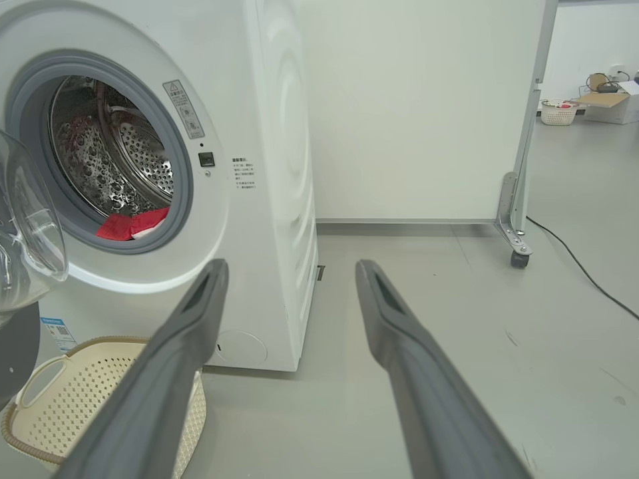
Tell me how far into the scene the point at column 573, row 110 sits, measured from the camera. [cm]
208.6
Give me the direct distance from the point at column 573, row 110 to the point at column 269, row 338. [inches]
93.7
